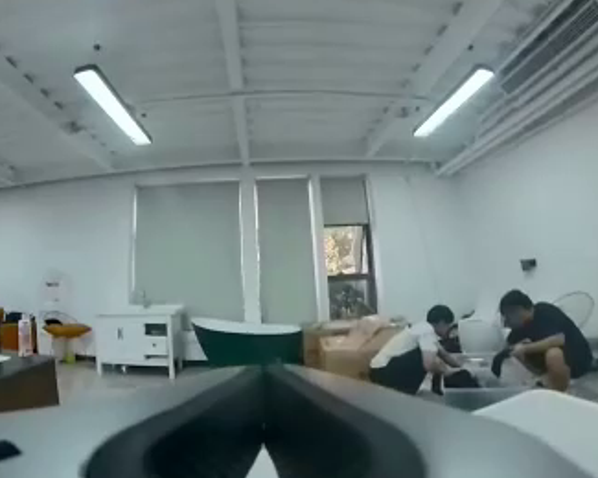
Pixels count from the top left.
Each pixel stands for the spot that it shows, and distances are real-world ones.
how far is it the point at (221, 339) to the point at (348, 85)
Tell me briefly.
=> The distance is about 2.91 meters.
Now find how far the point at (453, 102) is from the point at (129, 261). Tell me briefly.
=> 4.24 meters or so.
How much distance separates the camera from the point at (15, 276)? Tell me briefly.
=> About 3.02 meters from the camera.
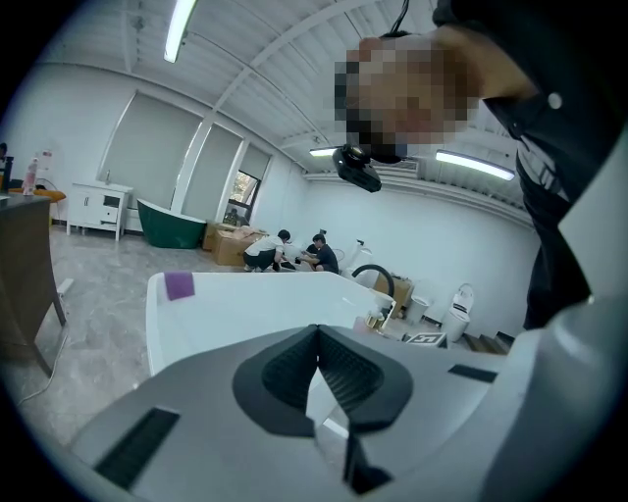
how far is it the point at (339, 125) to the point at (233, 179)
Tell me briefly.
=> The distance is about 2.49 meters.
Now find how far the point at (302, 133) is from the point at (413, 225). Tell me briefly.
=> 3.10 meters or so.
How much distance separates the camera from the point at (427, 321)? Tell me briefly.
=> About 2.53 meters from the camera.
